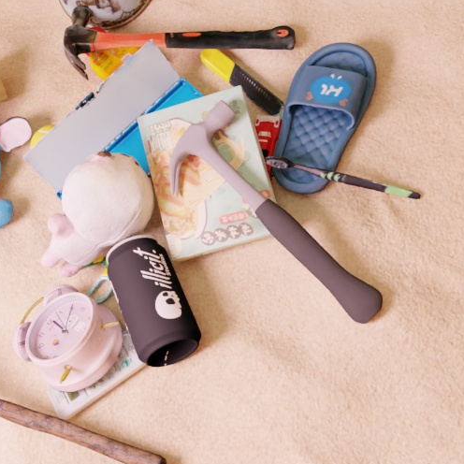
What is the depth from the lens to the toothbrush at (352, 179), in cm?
103.7
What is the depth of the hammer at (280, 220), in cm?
101.9
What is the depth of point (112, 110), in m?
1.10
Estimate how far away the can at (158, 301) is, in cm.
104.6
